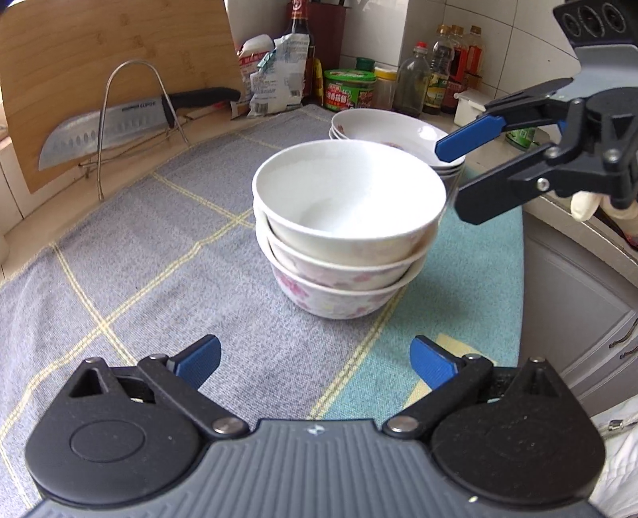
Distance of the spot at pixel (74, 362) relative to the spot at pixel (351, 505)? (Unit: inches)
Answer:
Roughly 8.5 in.
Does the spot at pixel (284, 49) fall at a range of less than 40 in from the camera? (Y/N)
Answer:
Y.
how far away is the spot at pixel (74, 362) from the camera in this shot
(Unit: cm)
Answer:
The spot at pixel (74, 362) sits about 15.2 cm away.
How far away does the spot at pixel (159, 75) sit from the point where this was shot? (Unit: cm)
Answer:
Roughly 26.7 cm from the viewpoint.
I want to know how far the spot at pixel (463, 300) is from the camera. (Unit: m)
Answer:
0.228 m, roughly.
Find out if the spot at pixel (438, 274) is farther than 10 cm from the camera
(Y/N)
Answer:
Y.
